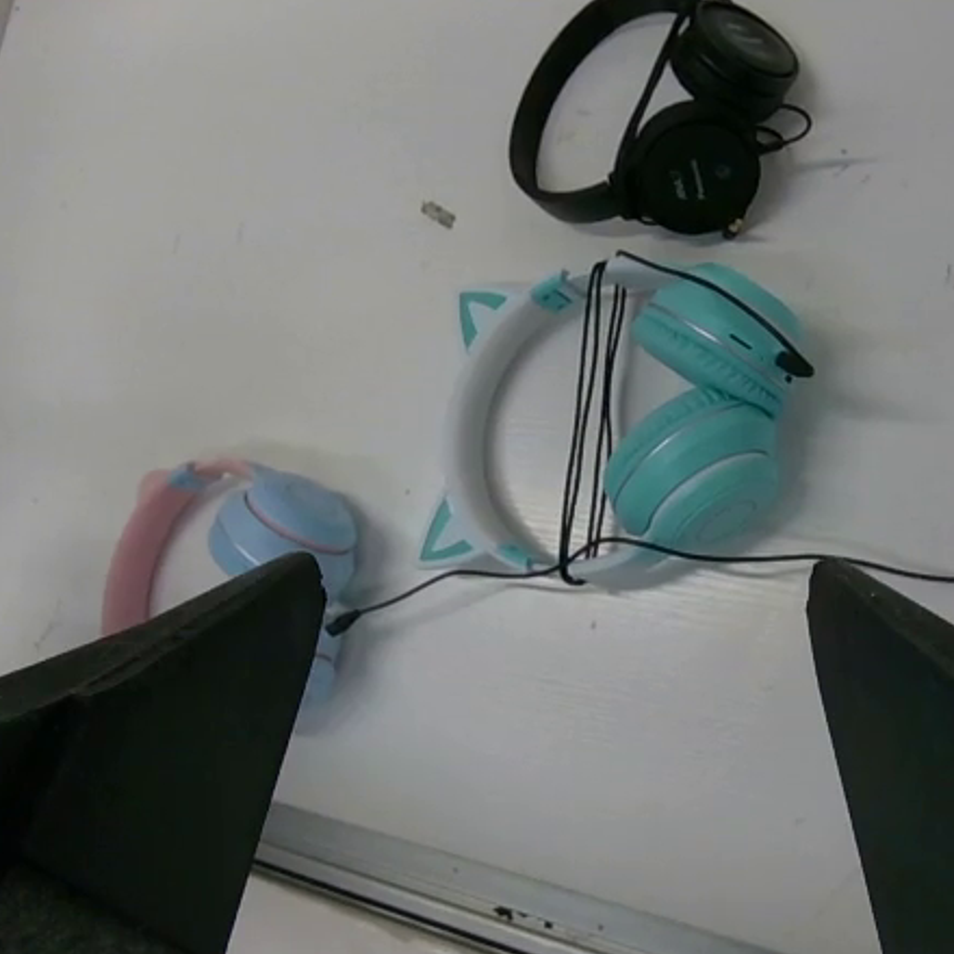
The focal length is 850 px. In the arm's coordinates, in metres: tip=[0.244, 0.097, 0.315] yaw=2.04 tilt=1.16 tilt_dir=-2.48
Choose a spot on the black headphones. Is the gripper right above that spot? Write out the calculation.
Black headphones: at (688, 172)
Where the gripper would land: (827, 643)
Gap right in the image ≈ -0.049 m
Gap up in the image ≈ 0.242 m
Image right, in the arm's axes = (cos(yaw), sin(yaw)) = (cos(2.04), sin(2.04)) = (-0.452, 0.892)
Image up, in the arm's axes = (-sin(yaw), cos(yaw)) = (-0.892, -0.452)
Move = gap right × image right + gap up × image up = -0.049 × (-0.452, 0.892) + 0.242 × (-0.892, -0.452) = (-0.194, -0.153) m
Goal = tip + move = (0.244, 0.097) + (-0.194, -0.153) = (0.050, -0.056) m
Distance to move = √((-0.194)² + (-0.153)²) = 0.247 m
Lined up (within 0.02 m)? 0.247 ≥ 0.02, so no
